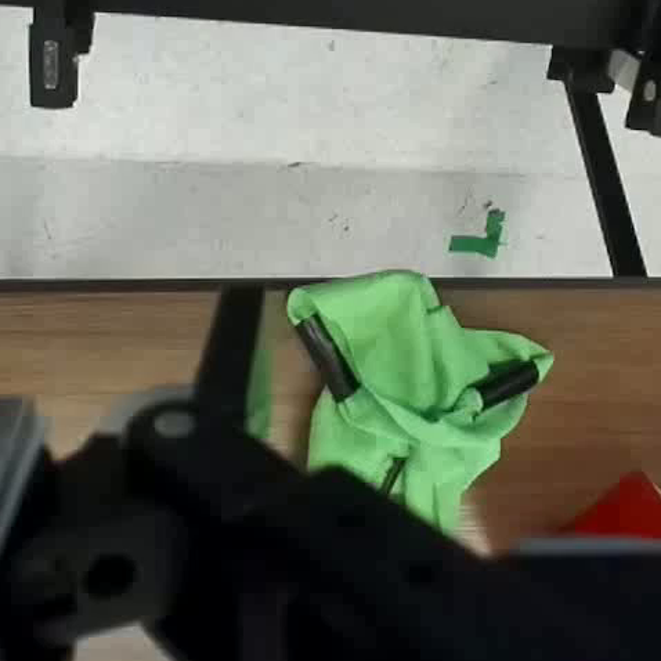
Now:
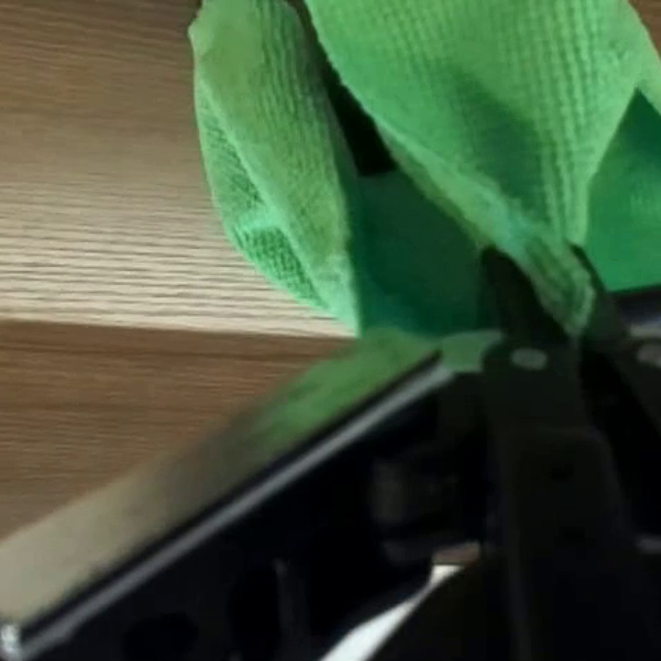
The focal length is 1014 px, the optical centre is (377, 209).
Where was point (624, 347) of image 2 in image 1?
on the gripper
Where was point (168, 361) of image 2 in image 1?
out of view
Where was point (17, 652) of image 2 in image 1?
on the gripper
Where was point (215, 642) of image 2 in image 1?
on the gripper
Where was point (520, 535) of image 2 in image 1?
on the gripper
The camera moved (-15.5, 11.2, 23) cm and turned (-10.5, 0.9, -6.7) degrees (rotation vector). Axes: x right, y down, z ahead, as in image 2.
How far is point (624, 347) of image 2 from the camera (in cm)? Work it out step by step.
Same point in image 1: it moves with the camera, so can't triangulate
Depth ≈ 13.4 cm
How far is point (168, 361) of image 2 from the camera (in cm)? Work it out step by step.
Same point in image 1: out of view, so can't triangulate
Depth ≈ 44.5 cm
